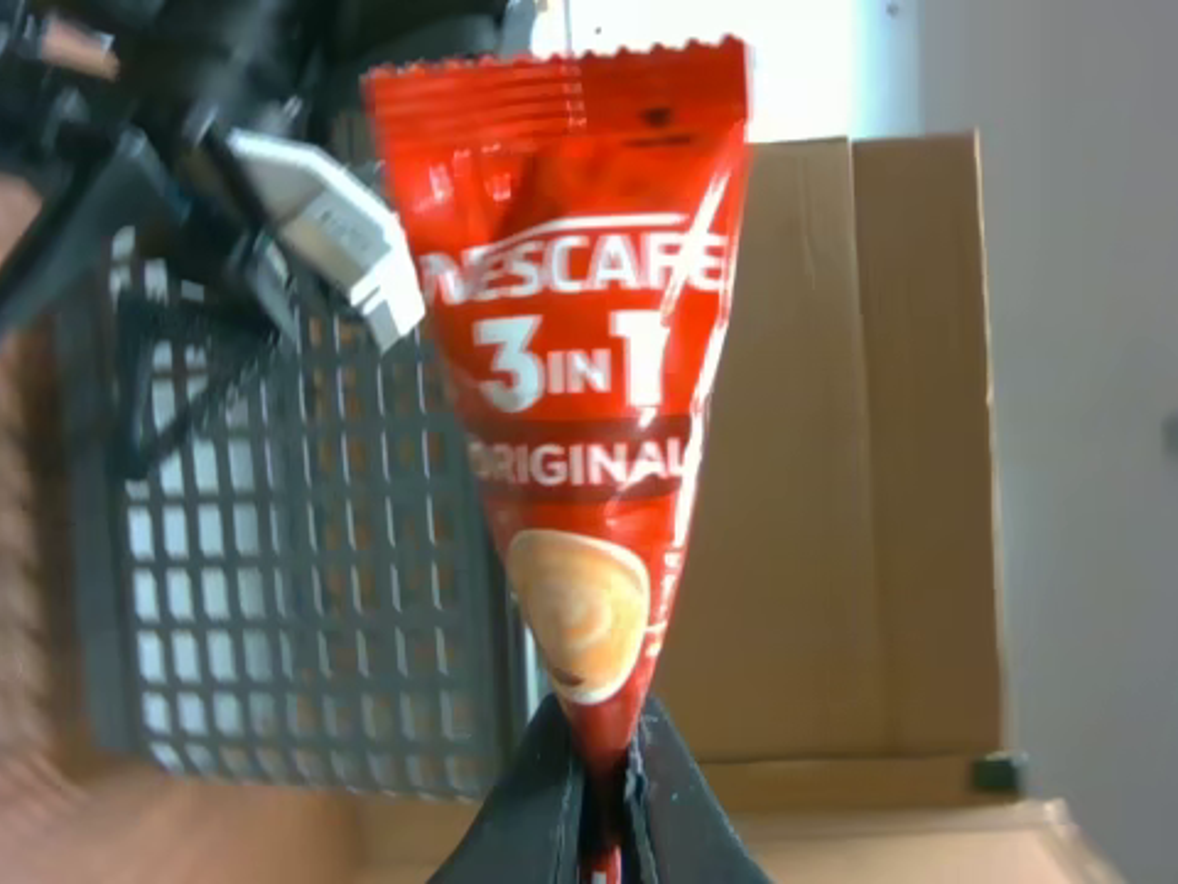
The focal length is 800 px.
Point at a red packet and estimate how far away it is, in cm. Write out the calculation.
Pixel: (565, 131)
Edge pixels: (554, 60), (617, 796)
Apparent size = sqrt((617 - 554)**2 + (796 - 60)**2) = 739 px
True size ~ 6.7 cm
Depth = focal length * true size / apparent size = 800 * 6.7 / 739 = 7.3 cm
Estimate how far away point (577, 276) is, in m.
0.07
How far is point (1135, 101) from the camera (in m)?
2.04
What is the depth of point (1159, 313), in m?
2.07
